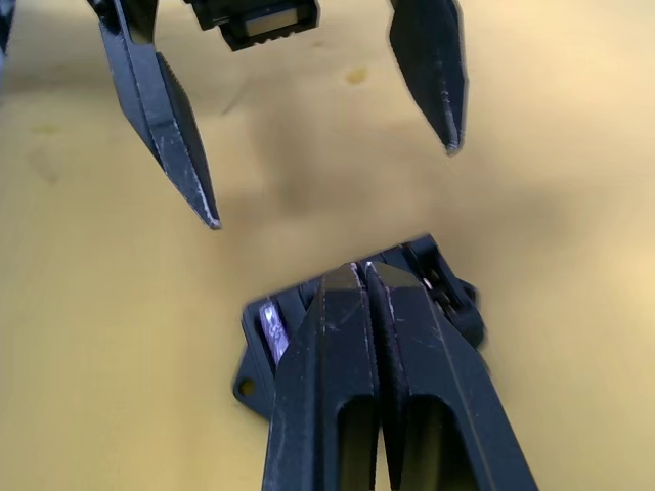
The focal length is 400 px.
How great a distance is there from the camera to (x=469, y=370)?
0.063 metres

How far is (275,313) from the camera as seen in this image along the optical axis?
0.397ft

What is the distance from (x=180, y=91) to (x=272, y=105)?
0.076m

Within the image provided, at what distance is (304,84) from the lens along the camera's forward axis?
0.643ft

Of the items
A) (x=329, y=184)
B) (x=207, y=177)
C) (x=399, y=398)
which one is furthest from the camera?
(x=329, y=184)

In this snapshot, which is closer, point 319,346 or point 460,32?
point 319,346

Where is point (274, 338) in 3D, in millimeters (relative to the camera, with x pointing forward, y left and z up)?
(118, 16, -28)

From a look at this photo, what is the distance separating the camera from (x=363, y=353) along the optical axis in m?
0.062

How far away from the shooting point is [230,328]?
5.16 inches

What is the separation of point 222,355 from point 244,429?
23 mm

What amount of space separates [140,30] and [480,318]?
0.134 meters

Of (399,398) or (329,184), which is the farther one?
(329,184)

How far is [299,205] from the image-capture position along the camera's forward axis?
0.159 metres

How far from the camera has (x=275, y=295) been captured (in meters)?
0.126

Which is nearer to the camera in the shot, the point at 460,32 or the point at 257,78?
the point at 460,32

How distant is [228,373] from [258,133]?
0.106 metres

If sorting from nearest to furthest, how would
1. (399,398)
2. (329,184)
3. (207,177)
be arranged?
(399,398) < (207,177) < (329,184)

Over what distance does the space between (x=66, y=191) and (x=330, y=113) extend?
120 millimetres

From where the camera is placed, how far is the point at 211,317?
133 mm

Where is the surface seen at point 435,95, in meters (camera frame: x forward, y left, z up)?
(0.122, -0.033, 0.045)

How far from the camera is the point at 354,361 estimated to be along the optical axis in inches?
2.39

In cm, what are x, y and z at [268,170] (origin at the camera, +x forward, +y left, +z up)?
(16.9, 2.5, 3.1)
